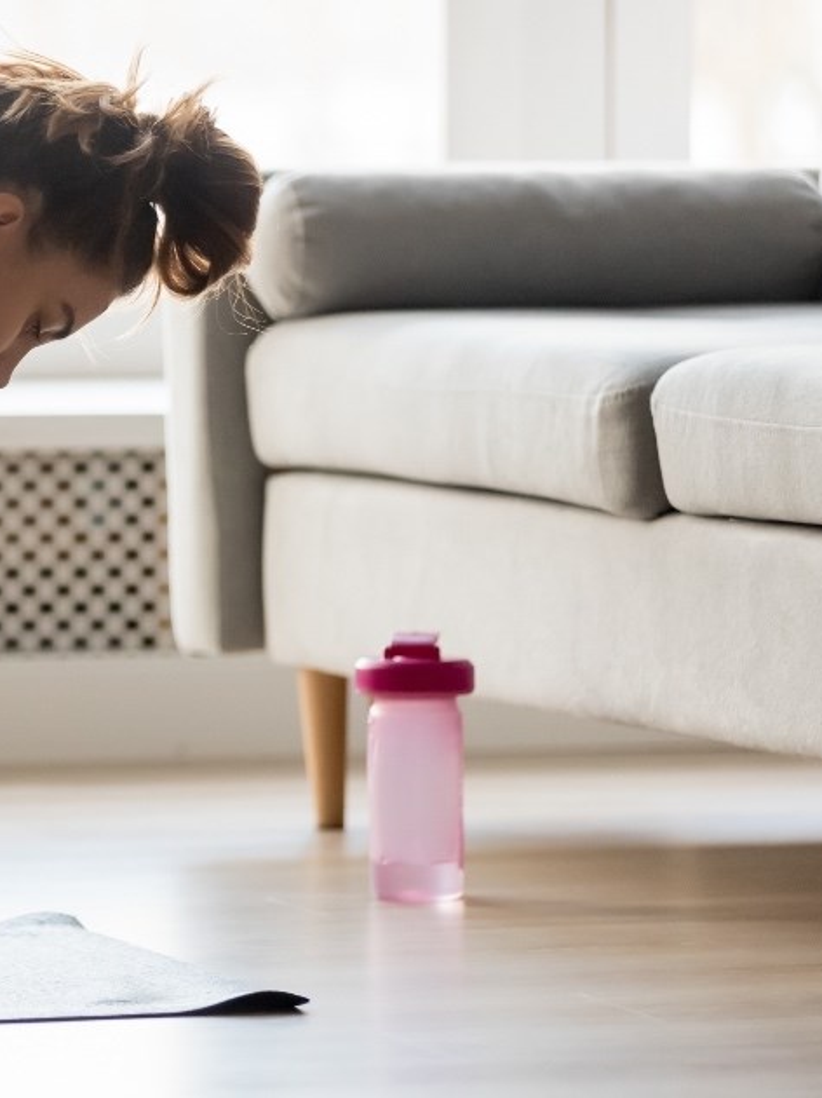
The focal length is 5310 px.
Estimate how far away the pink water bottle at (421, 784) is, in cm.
462.0
